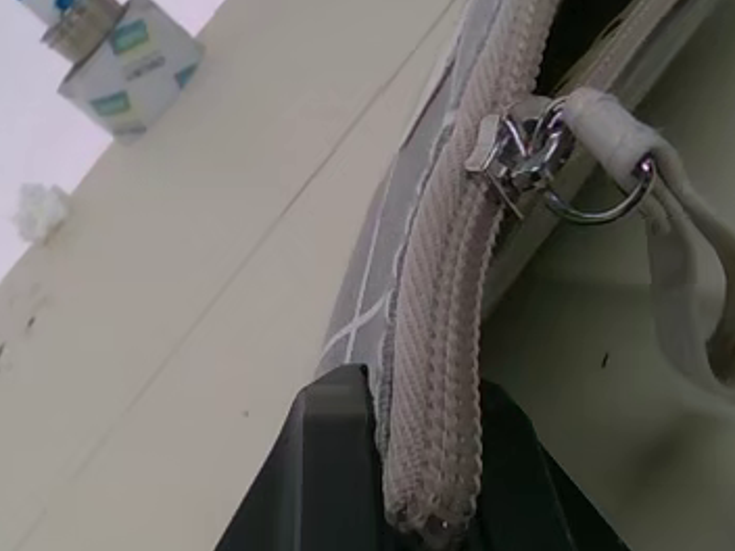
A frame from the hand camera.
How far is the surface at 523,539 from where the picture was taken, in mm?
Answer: 63 millimeters
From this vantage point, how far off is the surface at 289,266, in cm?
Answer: 27.4 centimeters
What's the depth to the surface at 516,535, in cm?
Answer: 6.3 centimeters
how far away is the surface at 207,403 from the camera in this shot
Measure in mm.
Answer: 254 millimeters
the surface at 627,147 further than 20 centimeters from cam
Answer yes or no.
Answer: no
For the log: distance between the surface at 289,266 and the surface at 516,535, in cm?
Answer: 21.6 centimeters
